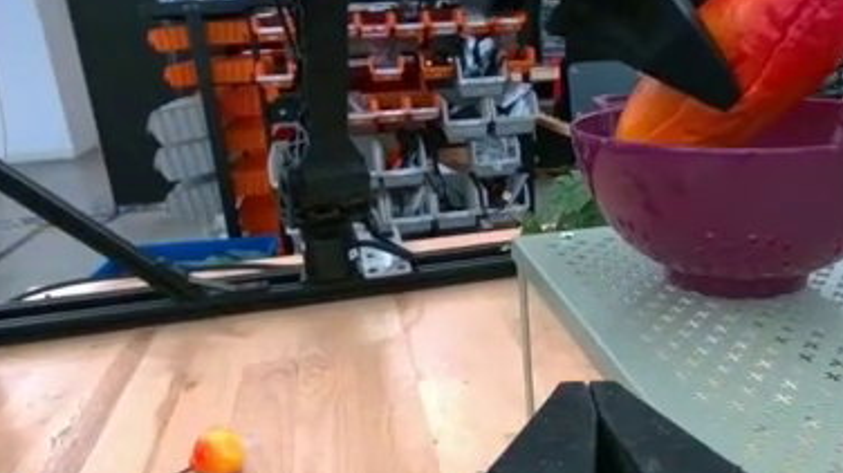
end effector to the fruit axial = 196 mm.
claw tip to the bowl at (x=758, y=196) distance = 172 mm.
Cam view up-or-down from the gripper's centerline for the fruit = Up.
left or right from the gripper to the fruit = Right.
